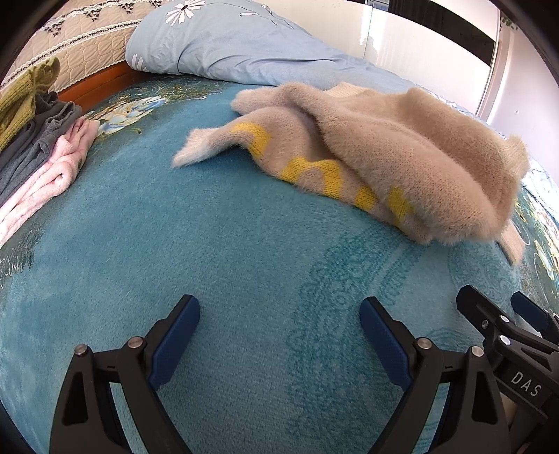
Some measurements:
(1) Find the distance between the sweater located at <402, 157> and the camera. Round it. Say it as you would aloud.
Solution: twelve centimetres
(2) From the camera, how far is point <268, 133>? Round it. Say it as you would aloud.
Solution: sixteen centimetres
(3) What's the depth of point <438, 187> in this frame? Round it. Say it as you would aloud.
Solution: ten centimetres
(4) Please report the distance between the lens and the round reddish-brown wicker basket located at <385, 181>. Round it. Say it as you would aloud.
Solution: no round reddish-brown wicker basket in this image
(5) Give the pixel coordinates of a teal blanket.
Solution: <210, 244>
